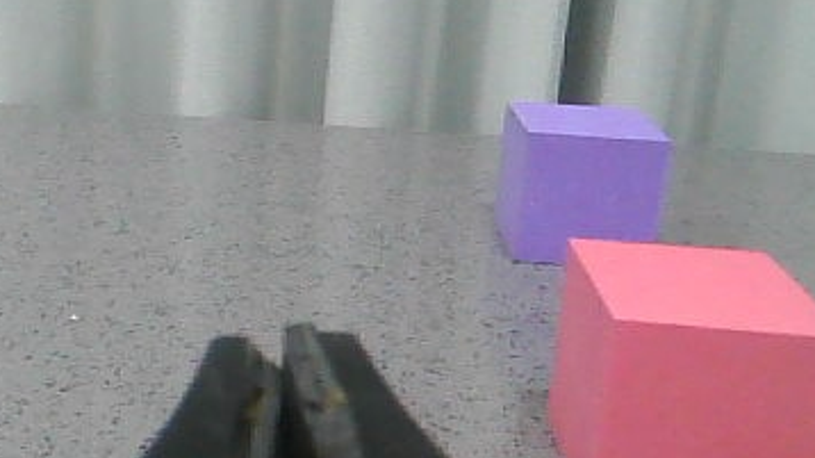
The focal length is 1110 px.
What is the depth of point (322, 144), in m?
0.663
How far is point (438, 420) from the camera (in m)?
0.351
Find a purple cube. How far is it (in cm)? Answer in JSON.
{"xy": [586, 169], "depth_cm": 47.7}
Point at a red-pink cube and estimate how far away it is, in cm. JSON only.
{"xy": [697, 365], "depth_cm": 28.8}
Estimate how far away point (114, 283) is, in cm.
44.1
